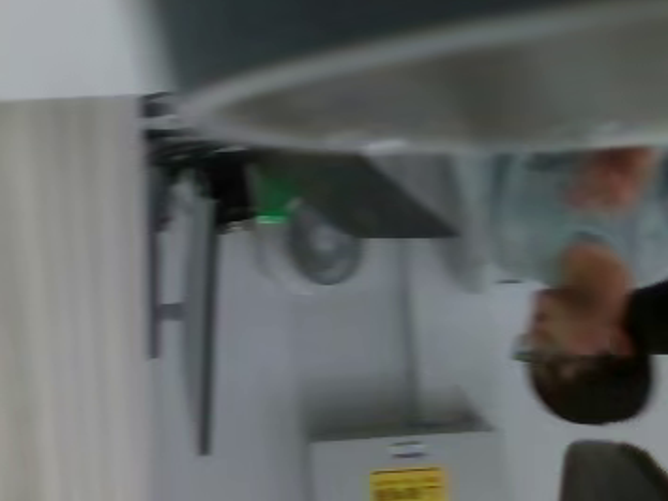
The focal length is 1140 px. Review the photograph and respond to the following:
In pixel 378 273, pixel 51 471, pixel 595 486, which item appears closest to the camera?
pixel 595 486

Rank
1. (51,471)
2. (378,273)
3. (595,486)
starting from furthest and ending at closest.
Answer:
(378,273)
(51,471)
(595,486)

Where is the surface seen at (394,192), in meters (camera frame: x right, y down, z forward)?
(0.108, -0.104, 2.045)

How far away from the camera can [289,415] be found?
3600 mm

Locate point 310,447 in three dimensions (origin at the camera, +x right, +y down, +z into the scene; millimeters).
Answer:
(-75, 618, 3607)

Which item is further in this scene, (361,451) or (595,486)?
(361,451)

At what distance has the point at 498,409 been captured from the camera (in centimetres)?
362.5

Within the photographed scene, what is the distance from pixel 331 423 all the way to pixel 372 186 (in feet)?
5.46

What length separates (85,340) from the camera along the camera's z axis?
792 mm

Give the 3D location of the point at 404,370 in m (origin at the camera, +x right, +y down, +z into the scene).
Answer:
(0.218, 0.375, 3.610)

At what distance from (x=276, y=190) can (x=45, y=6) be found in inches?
78.01

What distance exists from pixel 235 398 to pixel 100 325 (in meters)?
2.82

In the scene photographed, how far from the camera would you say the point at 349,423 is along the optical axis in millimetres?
3610

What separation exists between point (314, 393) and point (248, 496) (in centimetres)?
38.5

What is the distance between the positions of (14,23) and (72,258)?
1.158ft

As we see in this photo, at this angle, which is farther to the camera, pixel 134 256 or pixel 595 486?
pixel 134 256

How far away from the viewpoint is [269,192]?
2.41m

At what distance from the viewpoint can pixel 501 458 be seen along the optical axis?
143.02 inches

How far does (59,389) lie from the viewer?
78.1 centimetres

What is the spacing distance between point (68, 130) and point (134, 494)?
0.28 m

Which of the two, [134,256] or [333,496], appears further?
[333,496]

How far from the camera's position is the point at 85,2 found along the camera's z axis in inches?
16.28

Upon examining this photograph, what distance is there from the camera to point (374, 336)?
360.1cm
